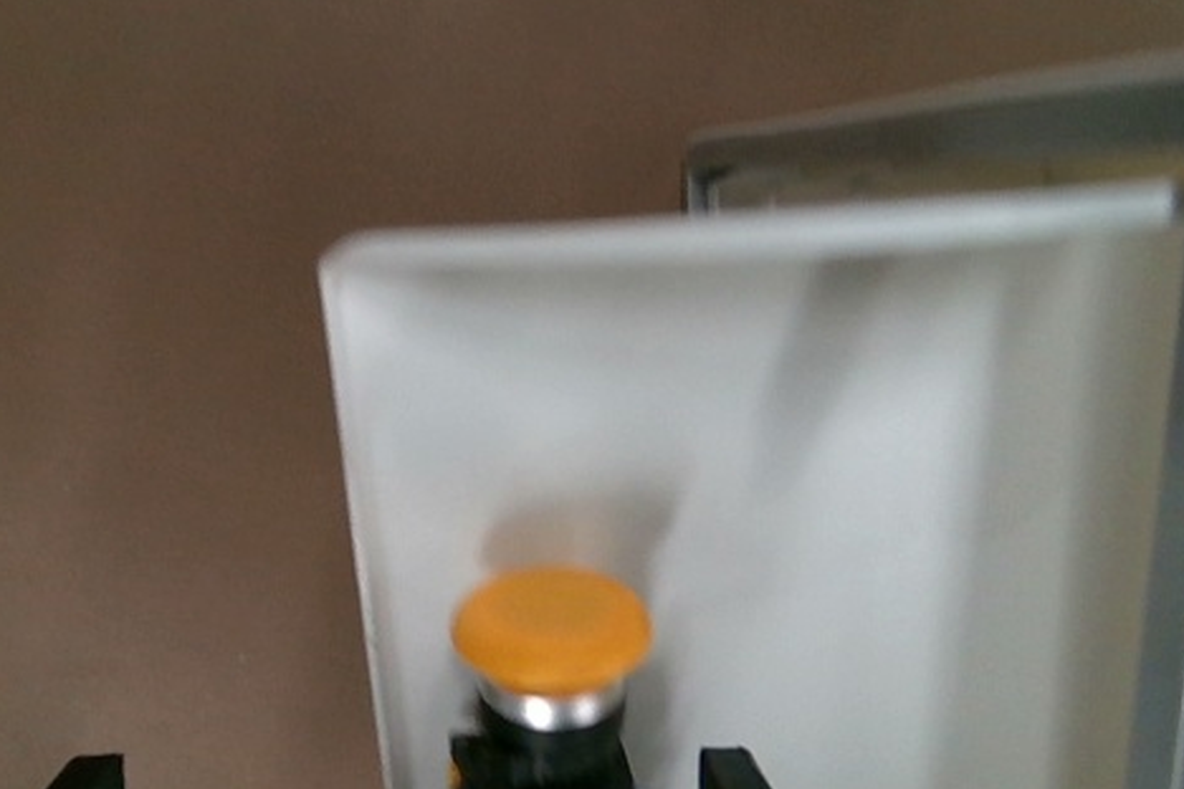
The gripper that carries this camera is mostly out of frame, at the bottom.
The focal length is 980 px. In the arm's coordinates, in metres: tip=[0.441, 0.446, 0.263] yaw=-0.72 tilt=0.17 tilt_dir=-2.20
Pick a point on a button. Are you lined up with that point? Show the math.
Button: pixel (552, 633)
Where the gripper would land: (421, 649)
Offset right in the image ≈ 0.025 m
Offset up in the image ≈ 0.013 m
Image right, in the arm's axes = (cos(yaw), sin(yaw)) = (cos(-0.72), sin(-0.72)) = (0.752, -0.659)
Image up, in the arm's axes = (-sin(yaw), cos(yaw)) = (0.659, 0.752)
Move = offset right × image right + offset up × image up = 0.025 × (0.752, -0.659) + 0.013 × (0.659, 0.752) = (0.027, -0.007) m
New position = tip + move = (0.441, 0.446) + (0.027, -0.007) = (0.468, 0.439) m
Length of the move = √(0.027² + (-0.007)²) = 0.028 m
Lined up (within 0.02 m)? 0.028 ≥ 0.02, so no
